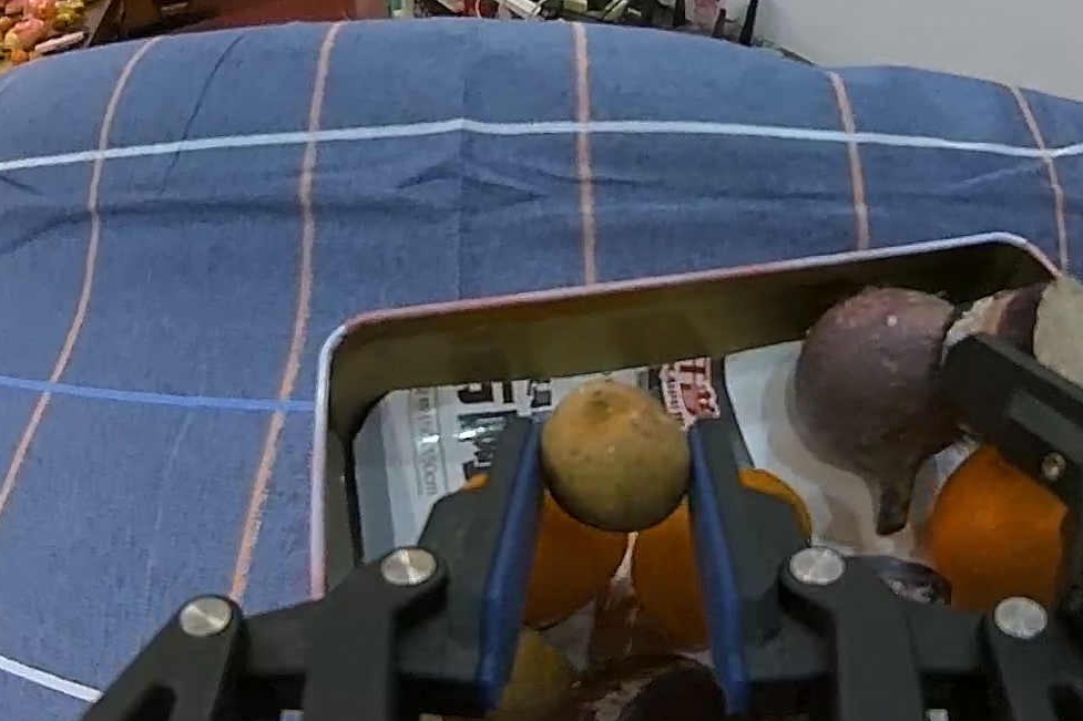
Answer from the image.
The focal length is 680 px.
camera to the round brownish fruit @ (616, 459) distance pls
A rough figure will do. Reply in plain English.
104mm, roughly.
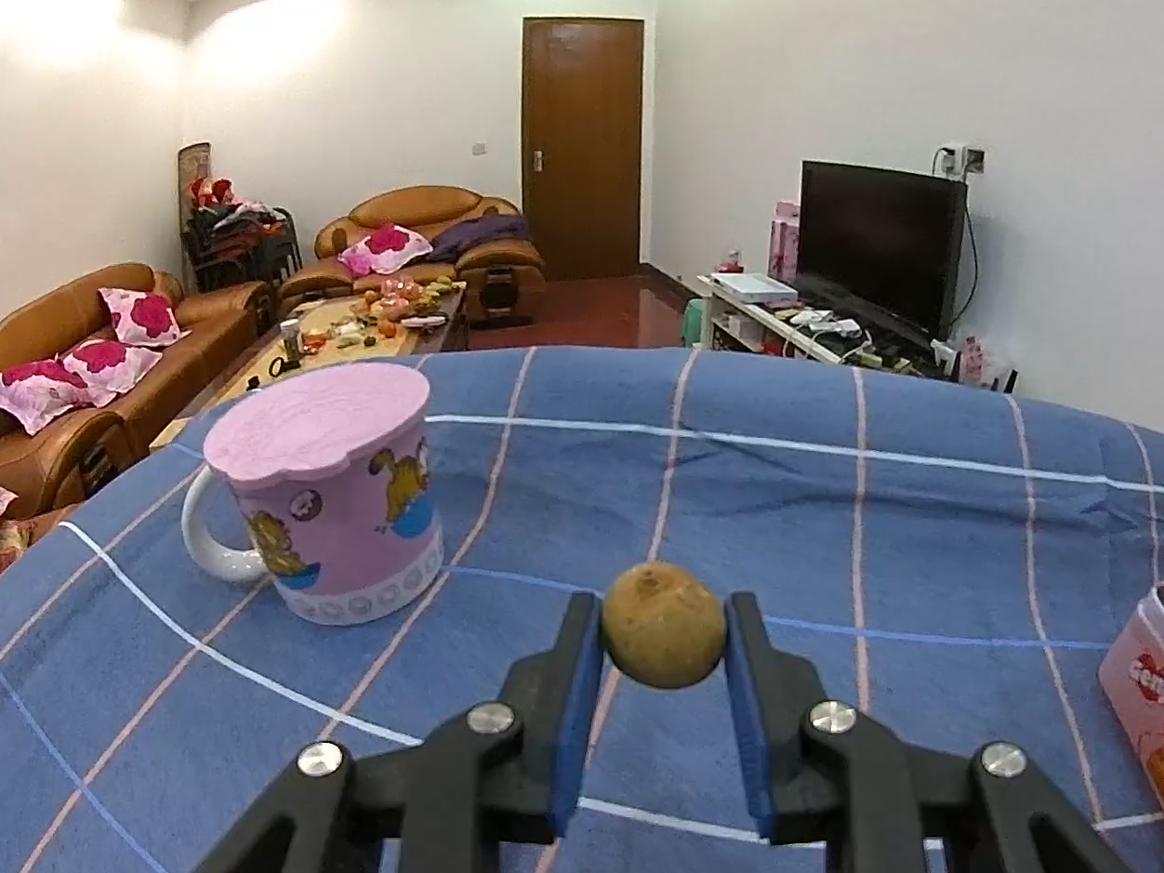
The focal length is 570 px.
camera to the round brownish fruit distance pls
A rough figure will do. Reply in plain English.
104mm, roughly.
